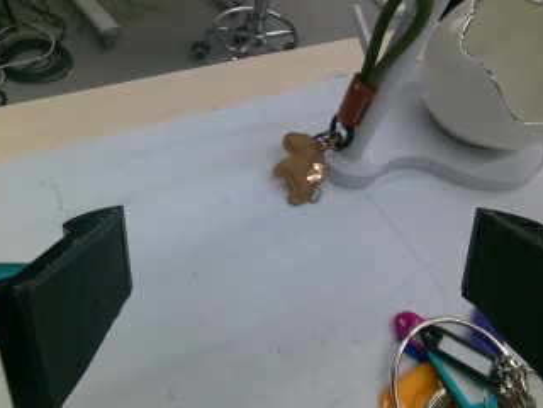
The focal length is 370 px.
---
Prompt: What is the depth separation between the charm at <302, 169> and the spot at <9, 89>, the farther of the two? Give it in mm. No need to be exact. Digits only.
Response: 855

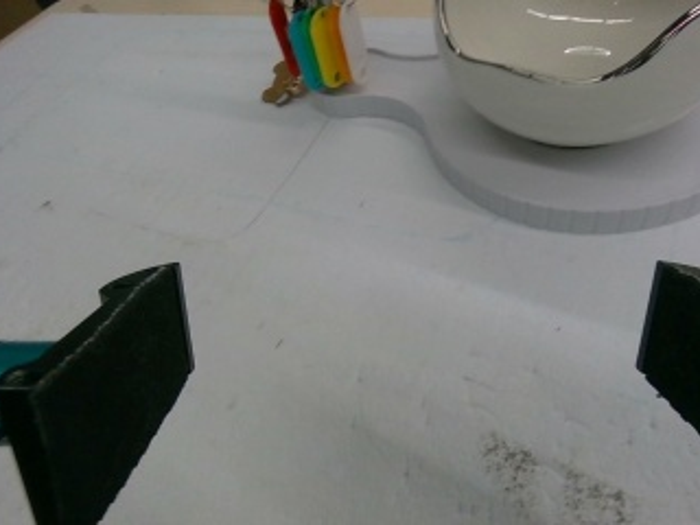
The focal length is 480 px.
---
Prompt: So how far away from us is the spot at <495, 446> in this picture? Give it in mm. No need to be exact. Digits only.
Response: 170

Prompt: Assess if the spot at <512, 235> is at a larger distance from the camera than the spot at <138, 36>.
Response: no

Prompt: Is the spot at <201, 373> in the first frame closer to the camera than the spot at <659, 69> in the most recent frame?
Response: no

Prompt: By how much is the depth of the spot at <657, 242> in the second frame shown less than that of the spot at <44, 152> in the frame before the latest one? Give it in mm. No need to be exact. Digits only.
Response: 64

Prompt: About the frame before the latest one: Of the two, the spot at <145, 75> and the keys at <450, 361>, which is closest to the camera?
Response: keys at <450, 361>

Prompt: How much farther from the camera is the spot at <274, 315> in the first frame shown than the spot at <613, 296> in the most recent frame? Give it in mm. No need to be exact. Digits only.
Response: 38

